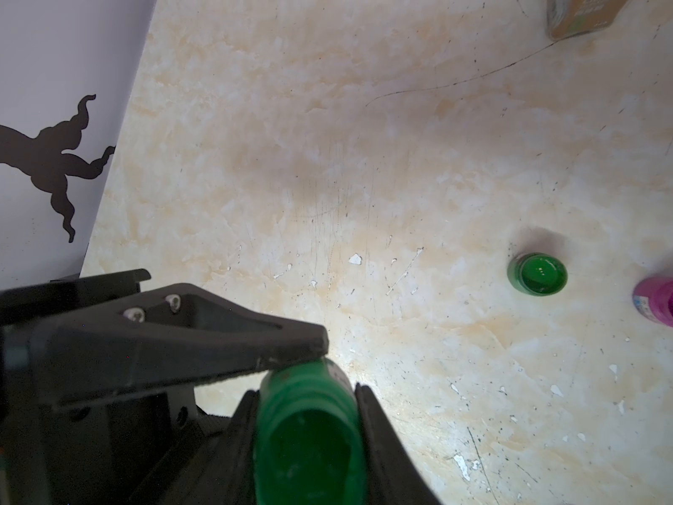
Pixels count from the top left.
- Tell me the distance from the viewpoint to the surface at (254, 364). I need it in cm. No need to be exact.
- It's 8 cm away.
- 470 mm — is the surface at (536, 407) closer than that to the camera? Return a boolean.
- true
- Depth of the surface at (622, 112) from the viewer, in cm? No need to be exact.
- It's about 26 cm away.
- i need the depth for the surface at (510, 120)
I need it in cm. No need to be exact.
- Estimated at 28 cm.
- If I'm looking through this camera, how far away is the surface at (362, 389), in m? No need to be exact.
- I'd estimate 0.09 m.
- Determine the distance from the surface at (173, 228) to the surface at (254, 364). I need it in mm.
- Around 385 mm, point to point.
